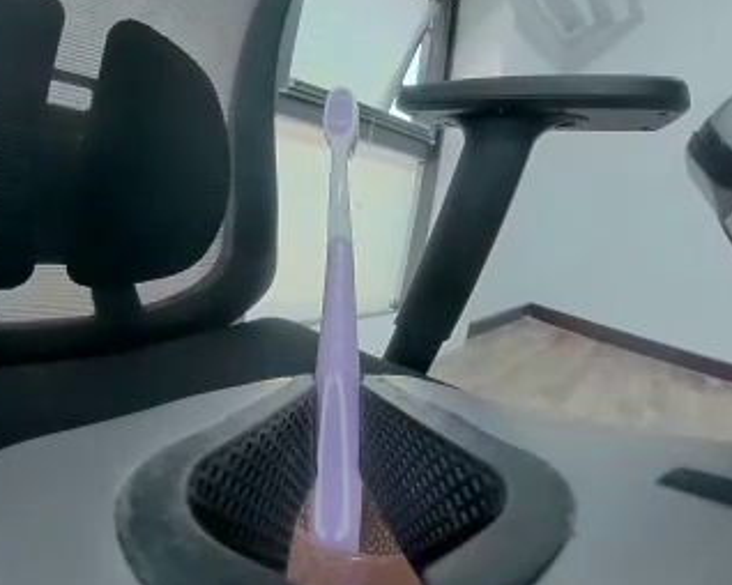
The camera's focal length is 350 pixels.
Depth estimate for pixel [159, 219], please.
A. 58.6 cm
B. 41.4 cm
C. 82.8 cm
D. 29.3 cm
D.
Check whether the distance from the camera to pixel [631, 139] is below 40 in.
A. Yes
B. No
B.
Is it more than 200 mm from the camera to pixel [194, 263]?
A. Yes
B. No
A.
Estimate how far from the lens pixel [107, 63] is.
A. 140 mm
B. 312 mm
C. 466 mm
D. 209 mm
D.
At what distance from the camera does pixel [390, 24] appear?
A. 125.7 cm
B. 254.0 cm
A.
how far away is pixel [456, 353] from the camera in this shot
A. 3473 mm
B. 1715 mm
B.
